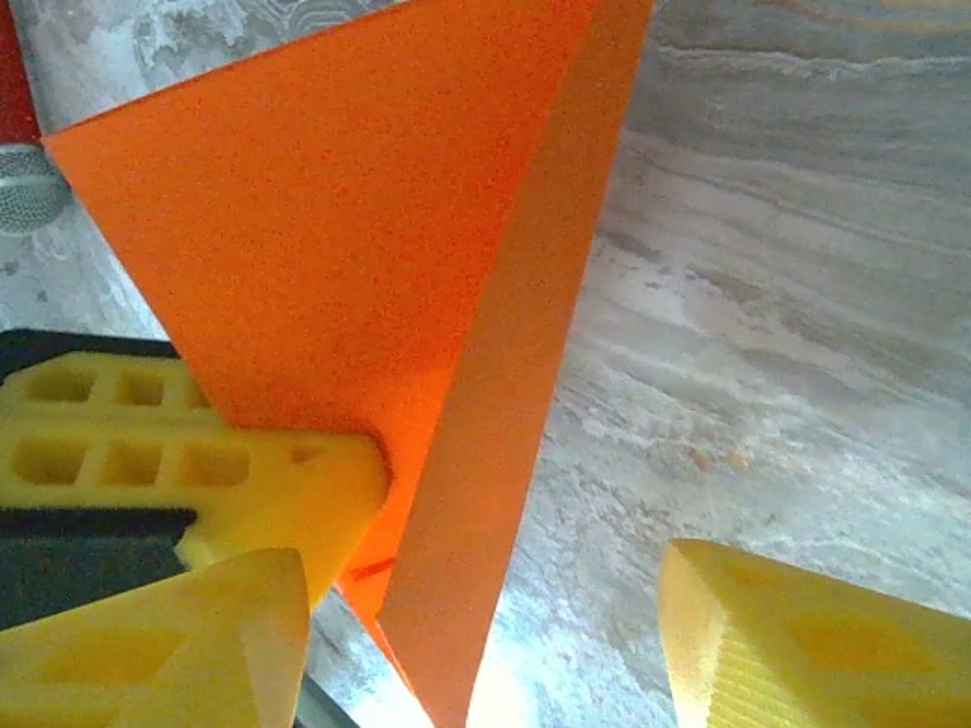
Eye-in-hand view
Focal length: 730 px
Query: Which side would I find the paper at (x=348, y=216) on relative to my fingers, left or right?
Result: left
Query: wrist view, how much up or down to line the jaws with the paper at (x=348, y=216)? (in centimeters)
Result: up: 3.8 centimeters
Query: If the gripper moves 1.6 centimeters in the direction it points, is it still short of the paper at (x=348, y=216), or not? Yes or no?
Result: yes
